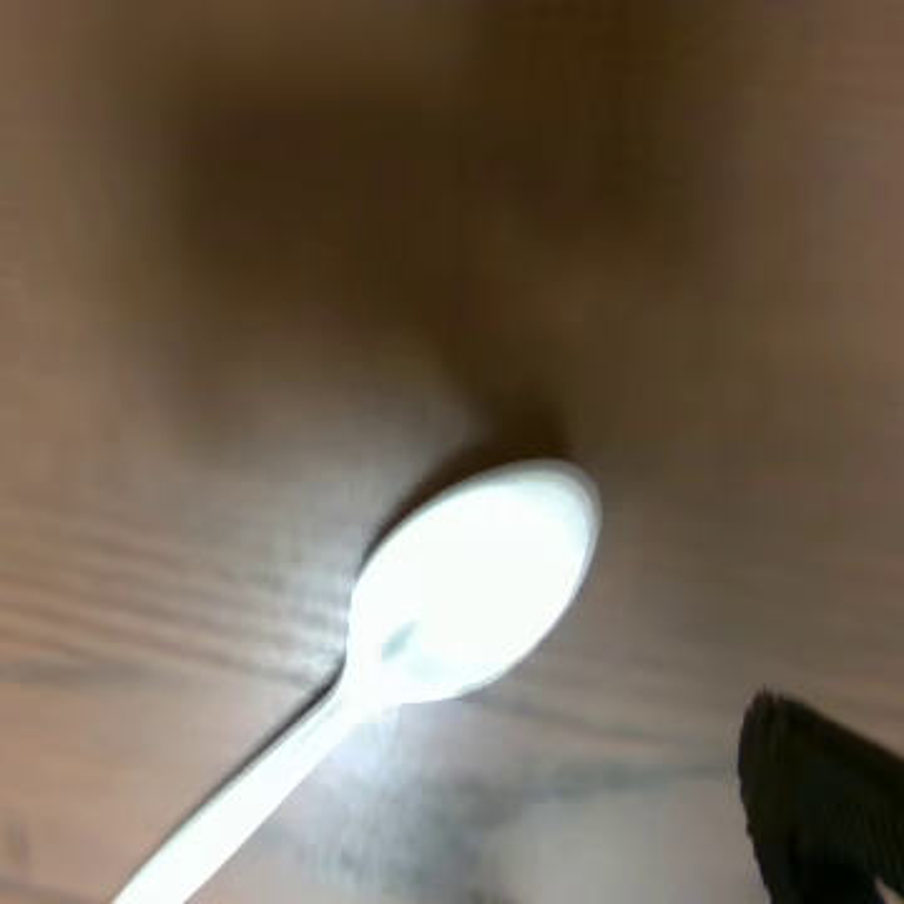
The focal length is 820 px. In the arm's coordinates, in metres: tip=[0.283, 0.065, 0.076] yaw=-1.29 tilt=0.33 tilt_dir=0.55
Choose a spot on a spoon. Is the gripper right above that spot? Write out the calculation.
Spoon: pixel (473, 573)
Spot straight below the gripper: (378, 558)
Offset right in the picture ≈ 0.020 m
Offset up in the picture ≈ -0.002 m
Picture right, in the arm's axes = (cos(yaw), sin(yaw)) = (cos(-1.29), sin(-1.29)) = (0.277, -0.961)
Picture up, in the arm's axes = (-sin(yaw), cos(yaw)) = (0.961, 0.277)
Move = offset right · picture right + offset up · picture up = 0.020 · (0.277, -0.961) + (-0.002) · (0.961, 0.277) = (0.004, -0.020) m
Goal = tip + move = (0.283, 0.065) + (0.004, -0.020) = (0.287, 0.045) m
Length of the move = √(0.004² + (-0.020)²) = 0.02040 m
Lined up (within 0.02 m)? 0.02040 ≥ 0.02, so no
